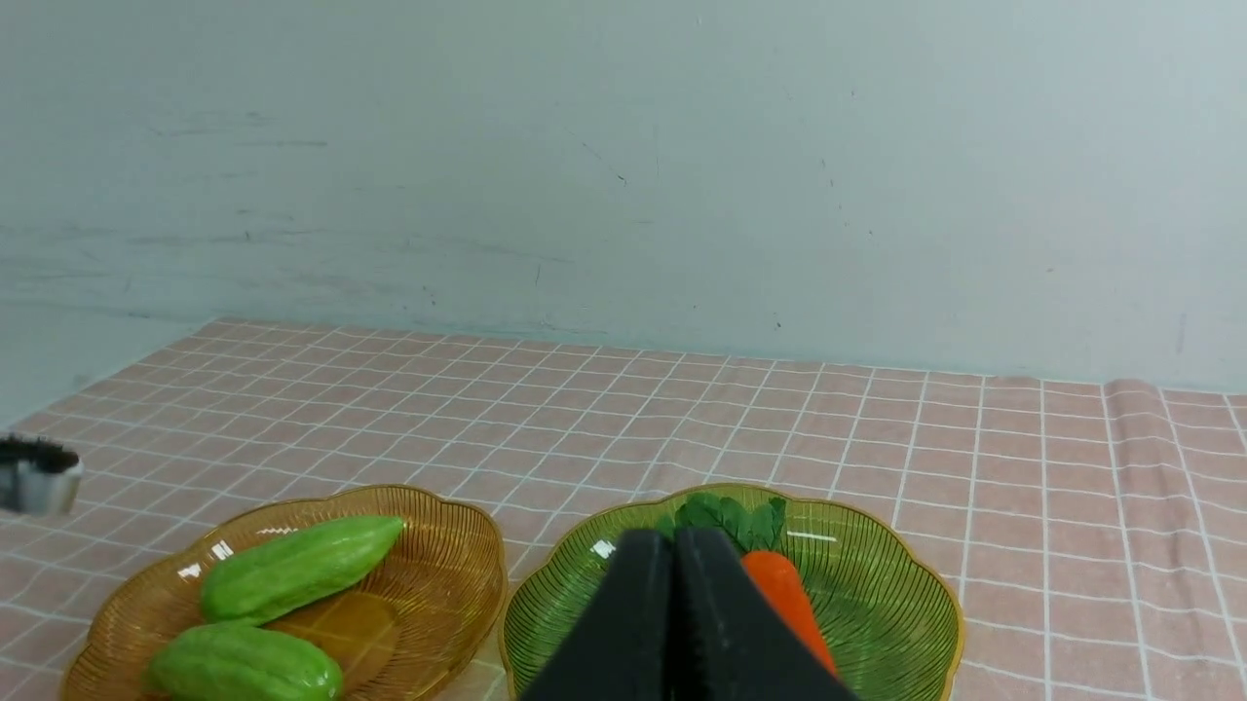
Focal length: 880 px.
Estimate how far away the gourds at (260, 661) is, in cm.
48.6
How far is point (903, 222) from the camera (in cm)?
77.0
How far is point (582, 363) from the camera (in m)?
0.916
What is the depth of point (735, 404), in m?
0.802
